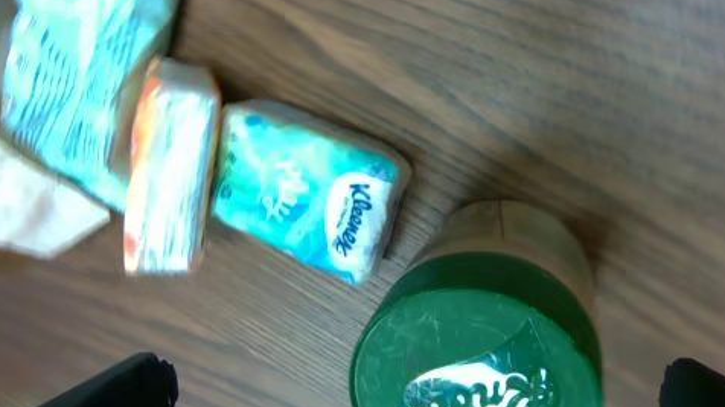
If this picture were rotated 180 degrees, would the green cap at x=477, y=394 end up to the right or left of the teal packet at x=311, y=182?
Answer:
left
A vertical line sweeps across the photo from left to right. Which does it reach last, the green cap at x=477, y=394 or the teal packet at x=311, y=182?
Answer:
the green cap
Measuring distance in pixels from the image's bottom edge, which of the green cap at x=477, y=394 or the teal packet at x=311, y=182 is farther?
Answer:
the teal packet
